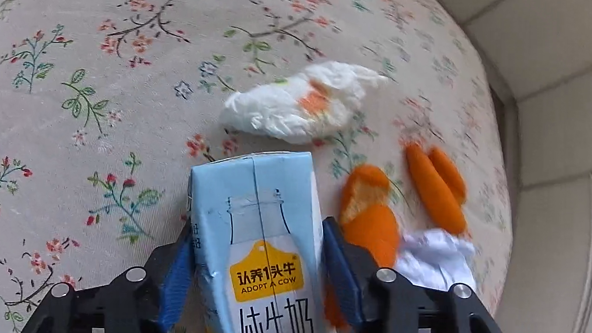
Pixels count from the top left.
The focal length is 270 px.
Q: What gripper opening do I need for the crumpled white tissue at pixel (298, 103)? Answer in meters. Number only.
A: 0.035
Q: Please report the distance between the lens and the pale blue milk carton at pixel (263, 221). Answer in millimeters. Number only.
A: 98
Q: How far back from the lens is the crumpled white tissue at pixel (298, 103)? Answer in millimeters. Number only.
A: 124
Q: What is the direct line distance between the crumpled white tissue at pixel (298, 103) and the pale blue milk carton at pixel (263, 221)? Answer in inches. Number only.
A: 2.3
